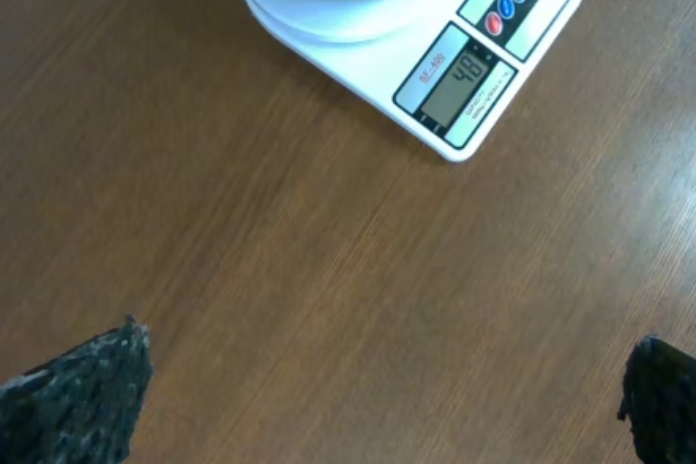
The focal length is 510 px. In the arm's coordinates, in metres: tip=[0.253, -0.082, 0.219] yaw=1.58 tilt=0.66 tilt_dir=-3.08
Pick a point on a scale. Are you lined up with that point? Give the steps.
Scale: pixel (434, 48)
Going straight down, the gripper lands at: (408, 309)
Gap right in the picture ≈ 0.018 m
Gap up in the picture ≈ 0.164 m
Picture right, in the arm's axes = (cos(yaw), sin(yaw)) = (cos(1.58), sin(1.58)) = (-0.009, 1.000)
Picture up, in the arm's axes = (-sin(yaw), cos(yaw)) = (-1.000, -0.009)
Move = gap right × picture right + gap up × picture up = 0.018 × (-0.009, 1.000) + 0.164 × (-1.000, -0.009) = (-0.164, 0.017) m
New position = tip + move = (0.253, -0.082) + (-0.164, 0.017) = (0.089, -0.065) m
Length of the move = √((-0.164)² + 0.017²) = 0.165 m
Lined up (within 0.02 m)? 0.165 ≥ 0.02, so no
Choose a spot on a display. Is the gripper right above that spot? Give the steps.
Display: pixel (466, 74)
Going straight down, the gripper lands at: (408, 309)
Gap right in the picture ≈ 0.037 m
Gap up in the picture ≈ 0.148 m
Picture right, in the arm's axes = (cos(yaw), sin(yaw)) = (cos(1.58), sin(1.58)) = (-0.009, 1.000)
Picture up, in the arm's axes = (-sin(yaw), cos(yaw)) = (-1.000, -0.009)
Move = gap right × picture right + gap up × picture up = 0.037 × (-0.009, 1.000) + 0.148 × (-1.000, -0.009) = (-0.148, 0.036) m
New position = tip + move = (0.253, -0.082) + (-0.148, 0.036) = (0.105, -0.046) m
Length of the move = √((-0.148)² + 0.036²) = 0.152 m
Lined up (within 0.02 m)? 0.152 ≥ 0.02, so no
